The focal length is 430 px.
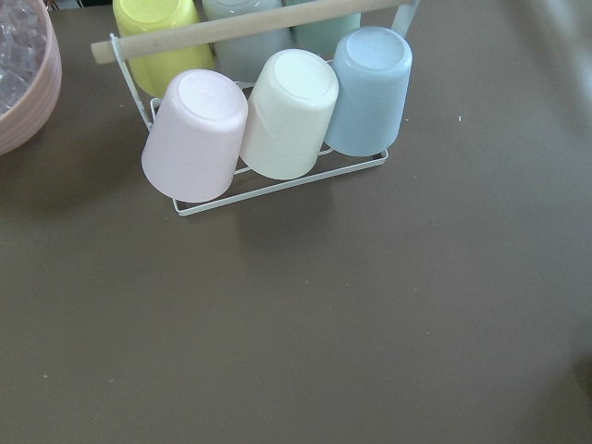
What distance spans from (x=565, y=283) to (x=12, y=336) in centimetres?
54.5

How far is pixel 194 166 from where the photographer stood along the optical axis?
314 mm

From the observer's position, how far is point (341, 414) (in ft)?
1.297

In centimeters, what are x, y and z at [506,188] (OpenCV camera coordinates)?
(23.2, -4.0, 47.4)

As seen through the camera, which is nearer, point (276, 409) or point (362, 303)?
point (276, 409)

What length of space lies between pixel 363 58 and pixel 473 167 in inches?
8.97

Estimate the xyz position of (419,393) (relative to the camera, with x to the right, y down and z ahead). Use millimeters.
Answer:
(116, 160, 406)

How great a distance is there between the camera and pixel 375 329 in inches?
16.52

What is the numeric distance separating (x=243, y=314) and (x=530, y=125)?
390mm

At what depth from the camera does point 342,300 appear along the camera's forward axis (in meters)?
0.425

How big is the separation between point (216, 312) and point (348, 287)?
13.1 centimetres

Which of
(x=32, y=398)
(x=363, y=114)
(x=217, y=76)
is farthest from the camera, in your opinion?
(x=32, y=398)

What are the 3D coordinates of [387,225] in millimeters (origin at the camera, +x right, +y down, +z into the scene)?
(95, 1, 451)

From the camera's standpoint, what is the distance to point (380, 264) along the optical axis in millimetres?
438

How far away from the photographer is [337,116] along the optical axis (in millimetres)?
345

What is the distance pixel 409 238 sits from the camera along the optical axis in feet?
1.473

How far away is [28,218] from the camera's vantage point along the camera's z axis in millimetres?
421

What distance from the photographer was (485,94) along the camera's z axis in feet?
1.660

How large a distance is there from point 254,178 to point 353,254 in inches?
5.11

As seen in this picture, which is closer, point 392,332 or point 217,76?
point 217,76

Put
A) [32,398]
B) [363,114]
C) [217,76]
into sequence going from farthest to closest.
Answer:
1. [32,398]
2. [363,114]
3. [217,76]

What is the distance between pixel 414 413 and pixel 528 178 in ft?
0.932

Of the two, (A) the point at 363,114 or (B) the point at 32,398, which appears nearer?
(A) the point at 363,114
